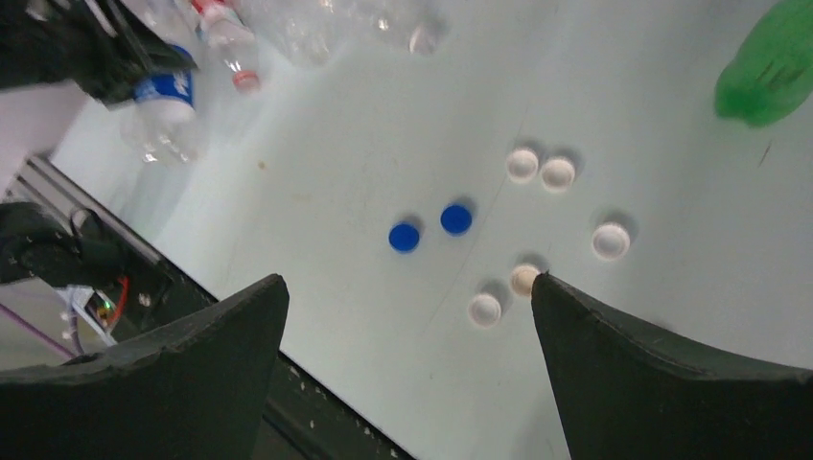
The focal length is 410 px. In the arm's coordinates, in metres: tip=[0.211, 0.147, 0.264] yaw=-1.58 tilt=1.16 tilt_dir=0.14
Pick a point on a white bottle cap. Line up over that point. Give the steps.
White bottle cap: at (611, 235)
Going straight down, the gripper lands at: (502, 313)
Error right in the image ≈ 0.099 m
Error up in the image ≈ 0.065 m
Image right, in the arm's axes = (cos(yaw), sin(yaw)) = (cos(-1.58), sin(-1.58)) = (-0.009, -1.000)
Image up, in the arm's axes = (-sin(yaw), cos(yaw)) = (1.000, -0.009)
Move = error right × image right + error up × image up = 0.099 × (-0.009, -1.000) + 0.065 × (1.000, -0.009) = (0.064, -0.100) m
Target = tip + move = (0.211, 0.147) + (0.064, -0.100) = (0.275, 0.047) m
Distance to move = √(0.064² + (-0.100)²) = 0.119 m
Lined up before the move (within 0.02 m)? 0.119 ≥ 0.02, so no
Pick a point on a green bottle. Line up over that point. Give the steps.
Green bottle: at (763, 88)
Going straight down, the gripper lands at: (502, 313)
Error right in the image ≈ 0.207 m
Error up in the image ≈ 0.153 m
Image right, in the arm's axes = (cos(yaw), sin(yaw)) = (cos(-1.58), sin(-1.58)) = (-0.009, -1.000)
Image up, in the arm's axes = (-sin(yaw), cos(yaw)) = (1.000, -0.009)
Move = error right × image right + error up × image up = 0.207 × (-0.009, -1.000) + 0.153 × (1.000, -0.009) = (0.151, -0.208) m
Target = tip + move = (0.211, 0.147) + (0.151, -0.208) = (0.362, -0.061) m
Distance to move = √(0.151² + (-0.208)²) = 0.257 m
Lined up before the move (within 0.02 m)? 0.257 ≥ 0.02, so no
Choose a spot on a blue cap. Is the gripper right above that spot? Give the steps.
Blue cap: at (455, 218)
Going straight down, the gripper lands at: (502, 313)
Error right in the image ≈ -0.039 m
Error up in the image ≈ 0.094 m
Image right, in the arm's axes = (cos(yaw), sin(yaw)) = (cos(-1.58), sin(-1.58)) = (-0.009, -1.000)
Image up, in the arm's axes = (-sin(yaw), cos(yaw)) = (1.000, -0.009)
Move = error right × image right + error up × image up = -0.039 × (-0.009, -1.000) + 0.094 × (1.000, -0.009) = (0.094, 0.038) m
Target = tip + move = (0.211, 0.147) + (0.094, 0.038) = (0.305, 0.185) m
Distance to move = √(0.094² + 0.038²) = 0.101 m
Lined up (within 0.02 m)? 0.101 ≥ 0.02, so no
